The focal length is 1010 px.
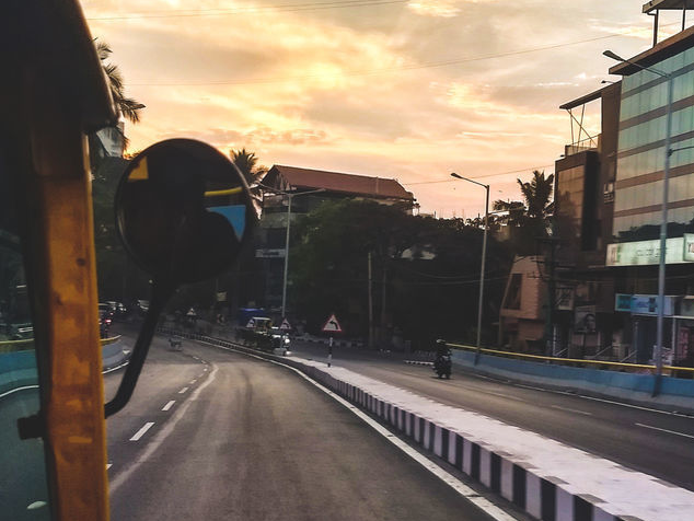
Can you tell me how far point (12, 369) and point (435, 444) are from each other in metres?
11.5

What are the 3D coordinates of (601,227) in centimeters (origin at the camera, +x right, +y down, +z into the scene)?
(1643, -216, 6389)

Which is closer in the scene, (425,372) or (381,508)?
(381,508)

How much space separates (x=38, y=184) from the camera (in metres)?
2.03

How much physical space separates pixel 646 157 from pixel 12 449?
56.6 m

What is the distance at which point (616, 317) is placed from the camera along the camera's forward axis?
6021cm

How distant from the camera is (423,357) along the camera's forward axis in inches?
2880

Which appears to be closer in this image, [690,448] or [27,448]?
[27,448]

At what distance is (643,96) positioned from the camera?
56807 millimetres

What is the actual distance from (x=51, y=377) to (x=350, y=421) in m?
16.6

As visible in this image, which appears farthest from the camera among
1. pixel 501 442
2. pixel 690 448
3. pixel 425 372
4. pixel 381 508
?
pixel 425 372

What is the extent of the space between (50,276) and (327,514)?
6.97 m

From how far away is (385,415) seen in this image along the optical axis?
60.7 feet

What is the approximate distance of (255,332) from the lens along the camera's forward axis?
69153mm

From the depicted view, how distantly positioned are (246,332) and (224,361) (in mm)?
21199

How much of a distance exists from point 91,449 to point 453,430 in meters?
10.7

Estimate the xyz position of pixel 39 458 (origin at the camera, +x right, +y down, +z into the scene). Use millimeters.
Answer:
(-672, 437, 2290)

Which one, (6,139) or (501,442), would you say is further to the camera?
(501,442)

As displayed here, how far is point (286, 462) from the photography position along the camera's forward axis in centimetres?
1243

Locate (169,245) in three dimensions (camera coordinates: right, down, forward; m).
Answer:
(-0.35, -0.03, 2.05)

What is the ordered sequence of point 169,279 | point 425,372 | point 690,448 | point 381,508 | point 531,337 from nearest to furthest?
point 169,279, point 381,508, point 690,448, point 425,372, point 531,337

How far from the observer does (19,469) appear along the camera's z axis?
235cm

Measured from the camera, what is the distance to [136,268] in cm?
215
